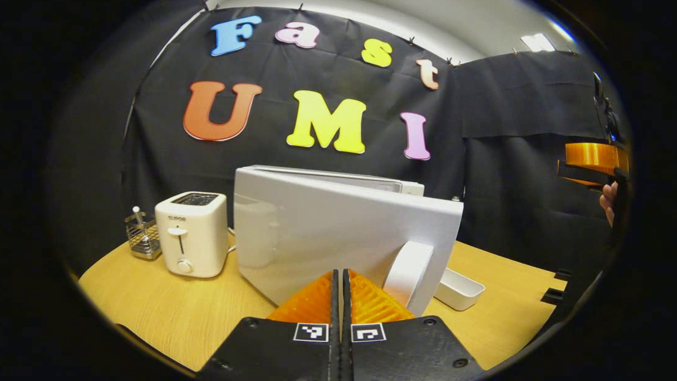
**Question:** Quick sanity check: the white toaster at (x=192, y=233) more than 10 cm out from the camera?
**Answer:** yes

**Question:** Give me the depth of the surface at (x=474, y=64).
**Answer:** Around 85.2 cm.

**Question:** In this picture, how far from the camera is the surface at (x=492, y=240)?
**Answer:** I'd say 84.0 cm.

**Question:** What distance separates the surface at (x=186, y=108) from the camera?
**Answer:** It's about 52.5 cm away.

